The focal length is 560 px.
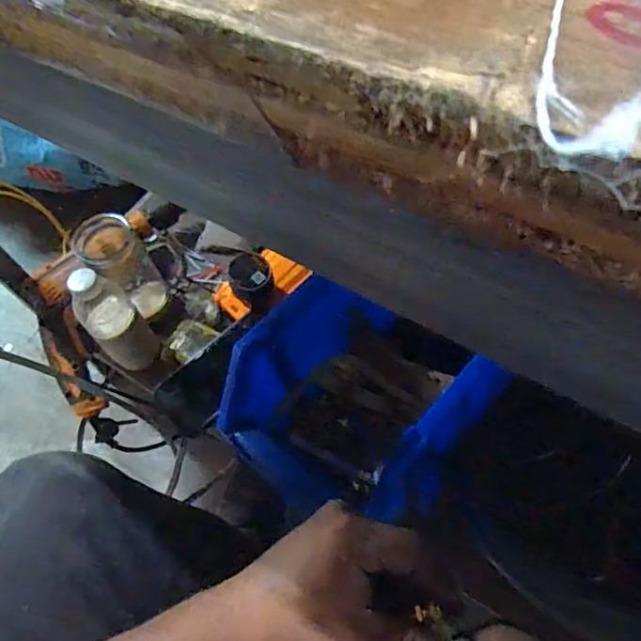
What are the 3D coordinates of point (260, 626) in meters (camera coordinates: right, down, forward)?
(-0.031, 0.159, 0.294)

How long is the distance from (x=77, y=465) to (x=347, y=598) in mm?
222

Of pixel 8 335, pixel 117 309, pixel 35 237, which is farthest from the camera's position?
pixel 35 237

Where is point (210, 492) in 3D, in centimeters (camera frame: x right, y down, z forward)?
(-16.3, 25.3, 83.2)

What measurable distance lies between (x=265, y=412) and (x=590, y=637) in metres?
0.371

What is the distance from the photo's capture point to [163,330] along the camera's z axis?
2.448 ft

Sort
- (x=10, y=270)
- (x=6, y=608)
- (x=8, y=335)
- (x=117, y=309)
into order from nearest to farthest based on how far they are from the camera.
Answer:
(x=6, y=608) → (x=117, y=309) → (x=10, y=270) → (x=8, y=335)

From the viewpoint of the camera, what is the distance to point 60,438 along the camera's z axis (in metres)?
0.911

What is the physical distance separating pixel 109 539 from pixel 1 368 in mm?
740

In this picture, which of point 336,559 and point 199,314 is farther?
point 199,314

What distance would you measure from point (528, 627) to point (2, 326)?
3.137 ft

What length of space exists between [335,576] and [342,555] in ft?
0.037

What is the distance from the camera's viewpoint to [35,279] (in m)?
0.730

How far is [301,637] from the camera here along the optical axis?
0.292m

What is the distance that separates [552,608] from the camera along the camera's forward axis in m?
0.540

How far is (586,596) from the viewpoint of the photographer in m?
0.529

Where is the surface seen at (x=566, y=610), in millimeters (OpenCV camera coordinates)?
(232, 274, 534)

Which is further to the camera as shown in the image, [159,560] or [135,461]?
[135,461]

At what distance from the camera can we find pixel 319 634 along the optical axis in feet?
0.966

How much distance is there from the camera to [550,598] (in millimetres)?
543

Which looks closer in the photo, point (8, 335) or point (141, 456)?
point (141, 456)

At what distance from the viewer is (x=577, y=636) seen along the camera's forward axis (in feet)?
1.720

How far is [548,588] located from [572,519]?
0.235 ft
